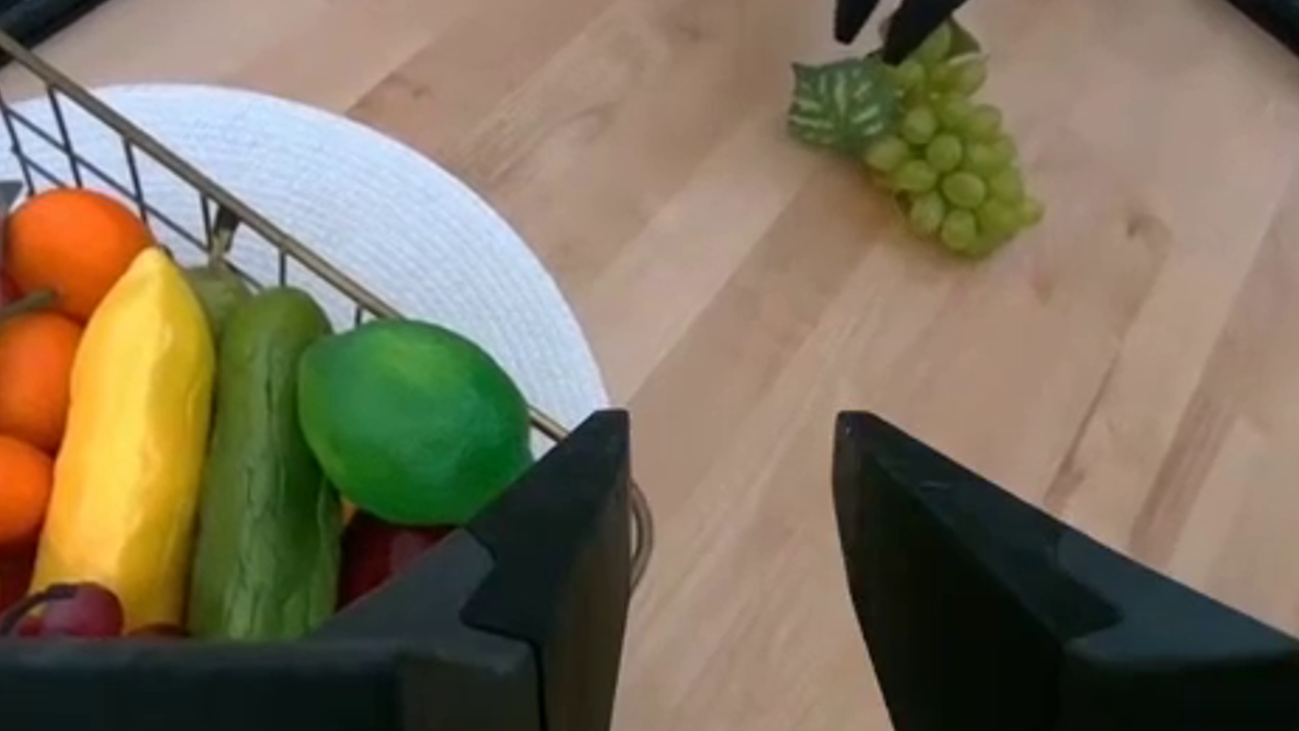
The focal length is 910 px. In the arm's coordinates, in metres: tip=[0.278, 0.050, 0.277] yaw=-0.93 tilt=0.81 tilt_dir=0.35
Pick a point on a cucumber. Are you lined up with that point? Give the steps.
Cucumber: pixel (265, 544)
Where the gripper would land if lowered vertically: (467, 623)
Gap right in the picture: about -0.067 m
Gap up in the picture: about 0.011 m
Picture right, in the arm's axes = (cos(yaw), sin(yaw)) = (cos(-0.93), sin(-0.93)) = (0.598, -0.802)
Picture up, in the arm's axes = (-sin(yaw), cos(yaw)) = (0.802, 0.598)
Move = gap right * picture right + gap up * picture up = -0.067 * (0.598, -0.802) + 0.011 * (0.802, 0.598) = (-0.031, 0.060) m
Goal = tip + move = (0.278, 0.050) + (-0.031, 0.060) = (0.247, 0.110) m
Length of the move = sqrt((-0.031)^2 + 0.060^2) = 0.068 m
Lined up (within 0.02 m)? 0.068 >= 0.02, so no
